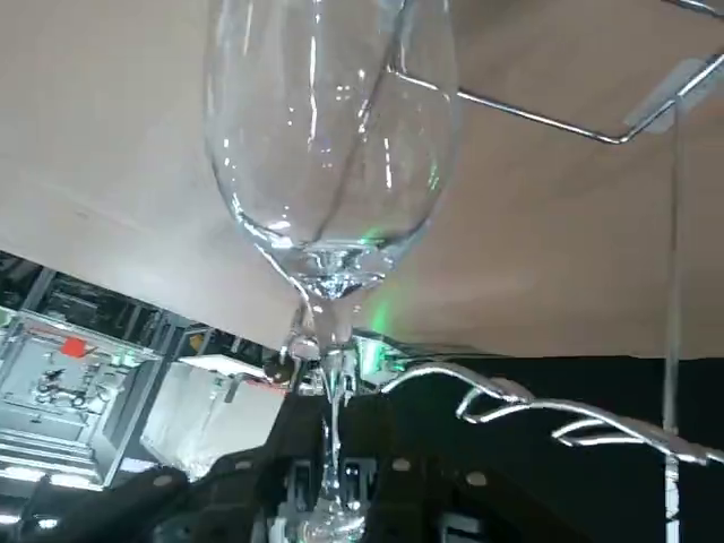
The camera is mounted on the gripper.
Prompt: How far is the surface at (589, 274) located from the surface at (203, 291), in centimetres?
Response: That's roughly 93.4 centimetres.

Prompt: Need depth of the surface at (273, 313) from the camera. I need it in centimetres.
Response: It's 119.4 centimetres away.

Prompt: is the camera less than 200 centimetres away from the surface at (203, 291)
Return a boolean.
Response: True

